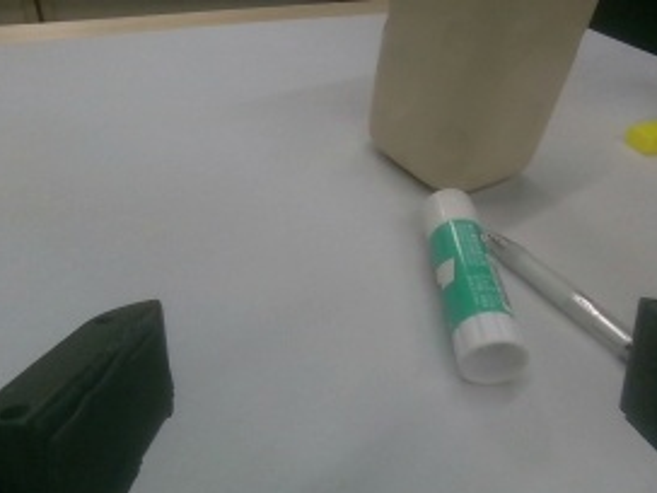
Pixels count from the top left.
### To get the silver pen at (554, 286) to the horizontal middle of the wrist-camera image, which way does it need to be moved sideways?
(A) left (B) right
A

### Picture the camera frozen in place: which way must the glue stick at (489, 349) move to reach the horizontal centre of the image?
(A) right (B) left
B

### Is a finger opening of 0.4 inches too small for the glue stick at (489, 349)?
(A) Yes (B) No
A

